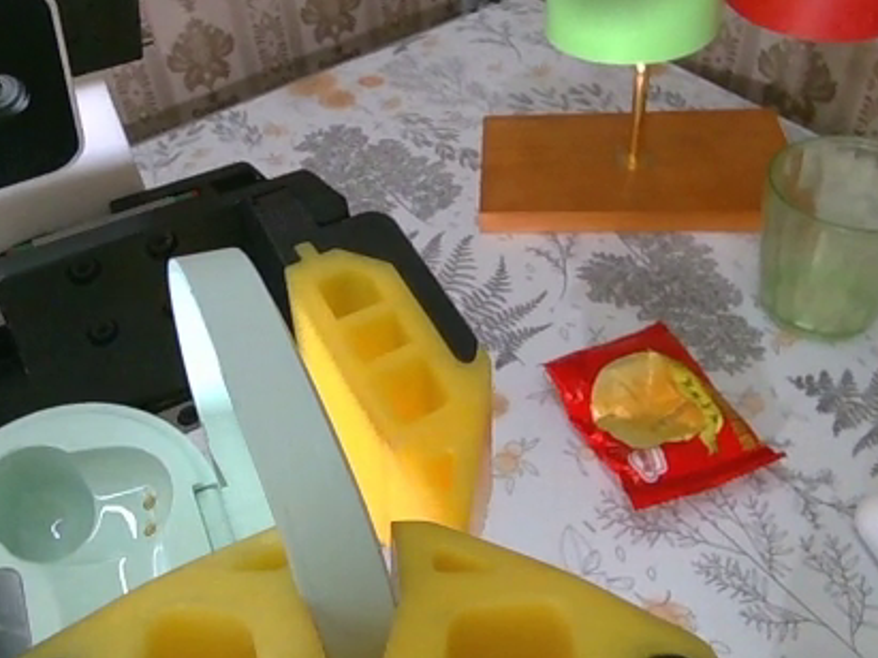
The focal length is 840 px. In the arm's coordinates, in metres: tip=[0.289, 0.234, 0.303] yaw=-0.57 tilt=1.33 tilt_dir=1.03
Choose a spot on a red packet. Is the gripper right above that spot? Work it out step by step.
Red packet: pixel (652, 417)
Going straight down, the gripper lands at: (358, 565)
Offset right in the picture ≈ 0.127 m
Offset up in the picture ≈ 0.224 m
Picture right, in the arm's axes = (cos(yaw), sin(yaw)) = (cos(-0.57), sin(-0.57)) = (0.842, -0.540)
Picture up, in the arm's axes = (-sin(yaw), cos(yaw)) = (0.540, 0.842)
Move = offset right * picture right + offset up * picture up = 0.127 * (0.842, -0.540) + 0.224 * (0.540, 0.842) = (0.228, 0.120) m
Goal = tip + move = (0.289, 0.234) + (0.228, 0.120) = (0.517, 0.354) m
Length of the move = sqrt(0.228^2 + 0.120^2) = 0.258 m
Lined up (within 0.02 m)? 0.258 >= 0.02, so no
